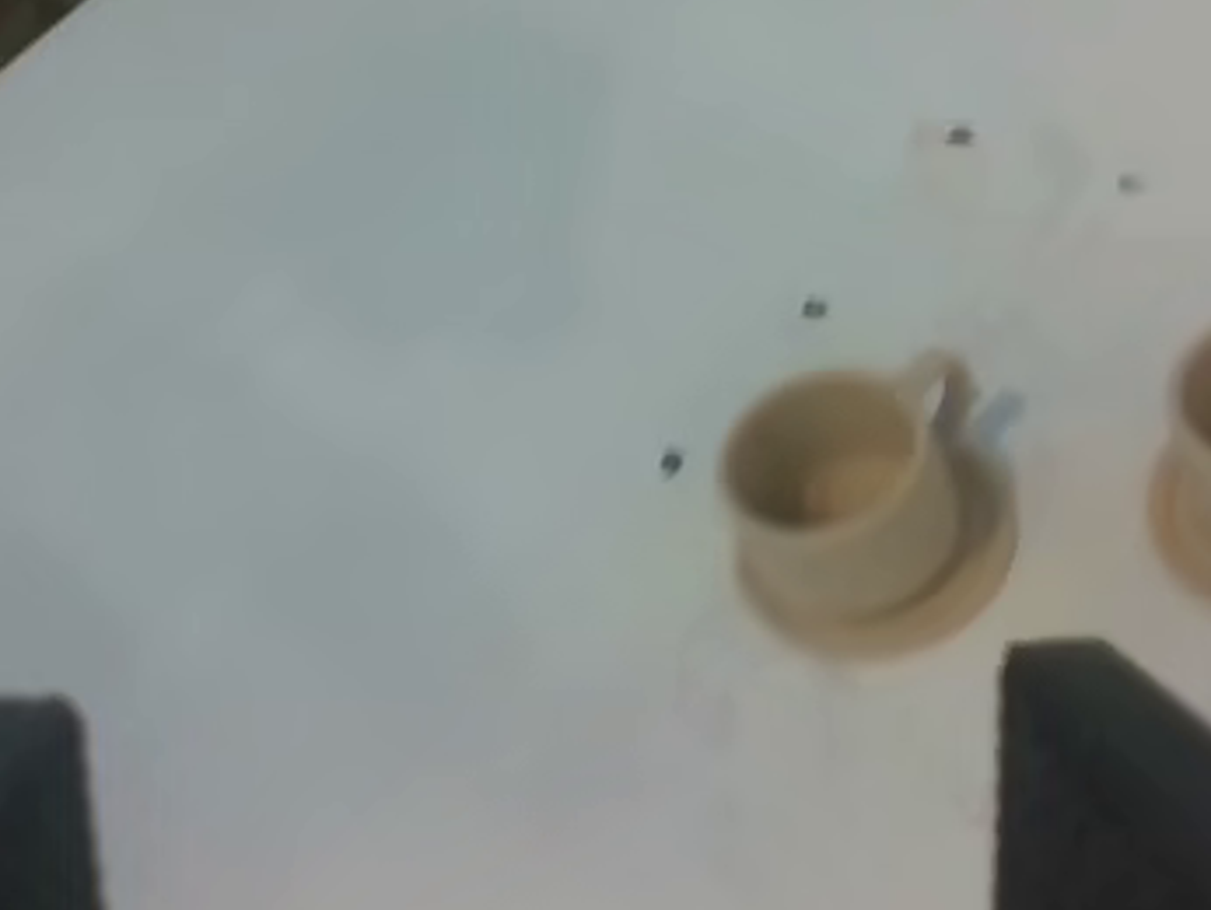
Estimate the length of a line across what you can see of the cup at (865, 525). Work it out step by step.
Physical span: about 6.1 cm
Opposite edges: (836, 373), (883, 613)
Apparent span = sqrt((883 - 836)^2 + (613 - 373)^2) = 245 px
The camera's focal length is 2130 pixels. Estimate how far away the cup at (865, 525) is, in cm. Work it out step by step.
Distance = focal length * physical span / apparent span = 2130 * 6.1 / 245 = 53.0 cm
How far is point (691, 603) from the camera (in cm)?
57.1
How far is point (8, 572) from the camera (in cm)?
67.6
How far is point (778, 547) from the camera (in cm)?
51.6
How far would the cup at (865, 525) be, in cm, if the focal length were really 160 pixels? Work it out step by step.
Distance = focal length * physical span / apparent span = 160 * 6.1 / 245 = 4.0 cm
